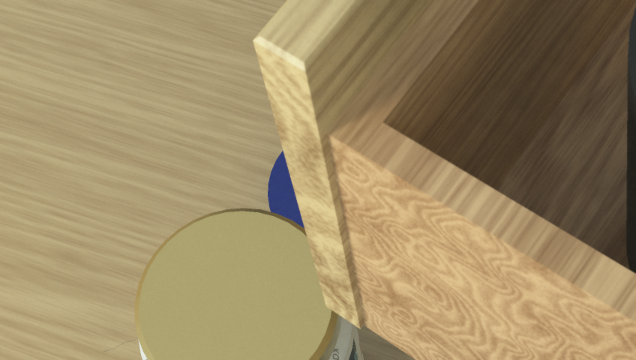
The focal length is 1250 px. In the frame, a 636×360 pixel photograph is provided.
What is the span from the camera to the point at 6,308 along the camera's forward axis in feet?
1.812

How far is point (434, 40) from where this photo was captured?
25.3 cm

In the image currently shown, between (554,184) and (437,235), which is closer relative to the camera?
(437,235)

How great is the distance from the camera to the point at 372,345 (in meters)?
0.529

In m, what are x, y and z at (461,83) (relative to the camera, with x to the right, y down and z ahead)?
(0.032, -0.021, 0.278)

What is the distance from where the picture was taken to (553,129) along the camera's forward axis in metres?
0.370

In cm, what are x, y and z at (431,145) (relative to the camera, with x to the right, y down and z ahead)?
(2.6, -0.8, 28.3)

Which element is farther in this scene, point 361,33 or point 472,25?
point 472,25

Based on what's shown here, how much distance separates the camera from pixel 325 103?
0.781 ft

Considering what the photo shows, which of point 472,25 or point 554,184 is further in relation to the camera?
point 554,184

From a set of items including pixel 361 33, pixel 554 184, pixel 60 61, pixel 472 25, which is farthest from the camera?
pixel 60 61

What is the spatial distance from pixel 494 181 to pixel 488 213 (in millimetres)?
122

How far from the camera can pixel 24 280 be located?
0.557 metres

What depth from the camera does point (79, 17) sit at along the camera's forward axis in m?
0.615

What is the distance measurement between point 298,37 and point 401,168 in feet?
0.115

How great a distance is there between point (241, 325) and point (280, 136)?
15.5 centimetres

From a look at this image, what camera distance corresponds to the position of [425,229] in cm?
25.6

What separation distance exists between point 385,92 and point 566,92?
0.139 meters

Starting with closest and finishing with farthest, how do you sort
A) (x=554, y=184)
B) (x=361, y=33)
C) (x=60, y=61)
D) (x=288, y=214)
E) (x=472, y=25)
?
(x=361, y=33) < (x=472, y=25) < (x=554, y=184) < (x=288, y=214) < (x=60, y=61)

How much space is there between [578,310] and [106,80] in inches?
15.65

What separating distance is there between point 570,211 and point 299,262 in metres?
0.095

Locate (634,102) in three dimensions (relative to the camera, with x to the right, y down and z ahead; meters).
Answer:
(0.066, -0.016, 0.259)

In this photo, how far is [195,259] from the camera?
1.358 ft
